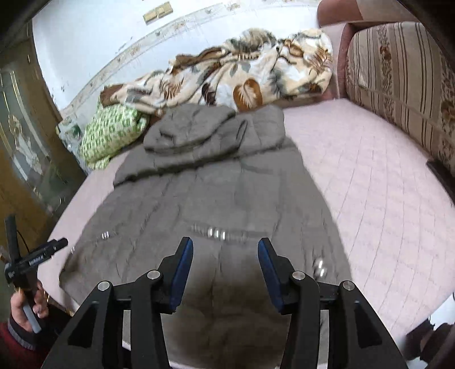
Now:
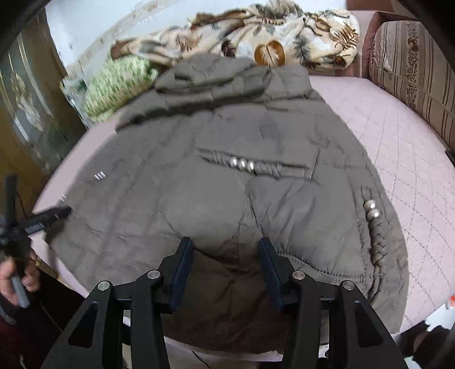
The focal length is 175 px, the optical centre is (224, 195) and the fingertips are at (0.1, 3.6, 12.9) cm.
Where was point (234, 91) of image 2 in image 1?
[212, 152]
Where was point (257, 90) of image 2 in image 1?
[232, 149]
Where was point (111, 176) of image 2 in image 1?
[116, 240]
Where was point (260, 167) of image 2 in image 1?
[230, 237]
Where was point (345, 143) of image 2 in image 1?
[305, 203]
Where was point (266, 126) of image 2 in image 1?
[239, 193]
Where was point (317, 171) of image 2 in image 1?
[276, 236]
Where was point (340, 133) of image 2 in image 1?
[303, 190]
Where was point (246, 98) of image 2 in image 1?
[223, 156]
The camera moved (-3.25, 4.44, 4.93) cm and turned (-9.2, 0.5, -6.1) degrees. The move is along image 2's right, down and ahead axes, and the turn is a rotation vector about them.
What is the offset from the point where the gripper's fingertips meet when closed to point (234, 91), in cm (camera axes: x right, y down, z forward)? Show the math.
Match in image 1: (212, 152)
Lens distortion: too large to triangulate
Depth by eye ≈ 27.1 cm
Right of the camera ≈ 1.7 cm
Down from the camera ≈ -18.6 cm
Offset = (right, down, depth) - fingertips = (1.7, -18.6, 27.1) - (0.1, 3.6, 12.9) = (1.6, -22.2, 14.2) cm
Between the fingers? no
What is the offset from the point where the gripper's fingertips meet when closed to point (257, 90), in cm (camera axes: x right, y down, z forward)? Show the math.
Match in image 1: (232, 149)
Lens distortion: too large to triangulate
Depth by eye ≈ 26.4 cm
Right of the camera ≈ 5.7 cm
Down from the camera ≈ -18.5 cm
Offset = (right, down, depth) - fingertips = (5.7, -18.5, 26.4) - (0.1, 3.6, 12.9) = (5.6, -22.1, 13.5) cm
Between the fingers? no
